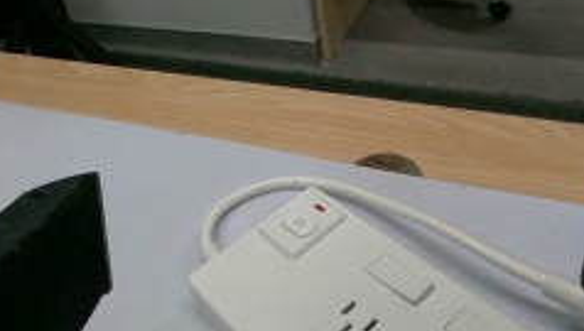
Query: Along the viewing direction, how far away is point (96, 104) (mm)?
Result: 478 mm
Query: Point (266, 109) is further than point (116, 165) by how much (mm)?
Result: 62 mm
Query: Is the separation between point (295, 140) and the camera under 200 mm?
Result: no
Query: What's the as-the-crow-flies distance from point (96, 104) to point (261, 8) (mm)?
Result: 1148 mm
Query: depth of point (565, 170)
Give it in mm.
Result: 339 mm
